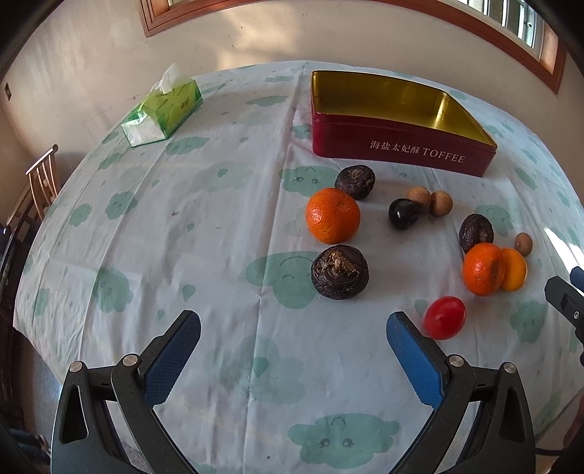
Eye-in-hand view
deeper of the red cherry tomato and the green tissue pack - The green tissue pack
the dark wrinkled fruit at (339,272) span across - 4 centimeters
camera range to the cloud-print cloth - 12 centimeters
